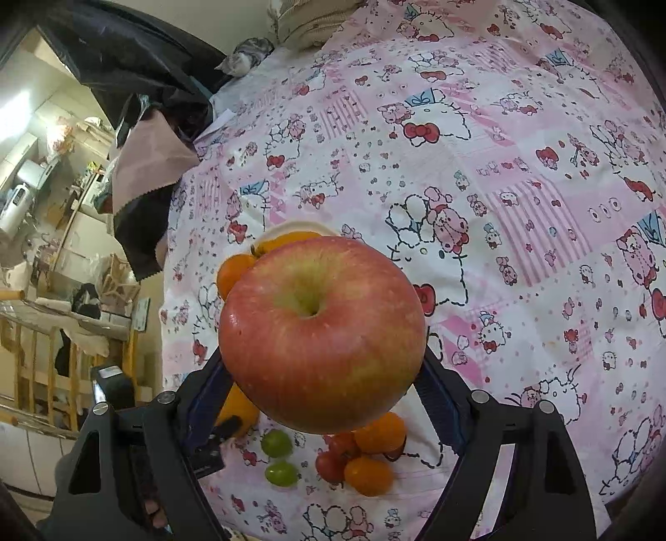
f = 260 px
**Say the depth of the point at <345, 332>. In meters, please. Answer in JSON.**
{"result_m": 0.078}

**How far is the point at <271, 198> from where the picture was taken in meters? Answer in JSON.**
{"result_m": 0.400}

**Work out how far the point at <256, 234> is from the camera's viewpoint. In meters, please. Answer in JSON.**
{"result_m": 0.388}

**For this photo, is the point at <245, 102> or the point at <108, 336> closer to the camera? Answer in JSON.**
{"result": "point at <245, 102>"}

